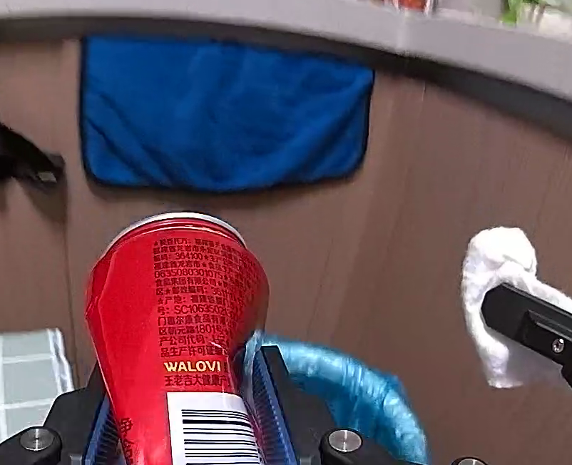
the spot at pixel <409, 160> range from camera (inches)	21.3
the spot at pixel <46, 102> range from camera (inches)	15.5
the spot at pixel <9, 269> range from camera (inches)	17.8
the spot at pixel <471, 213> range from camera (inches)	17.7
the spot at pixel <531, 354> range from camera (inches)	5.8
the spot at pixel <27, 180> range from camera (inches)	16.2
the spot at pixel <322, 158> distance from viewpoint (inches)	21.2
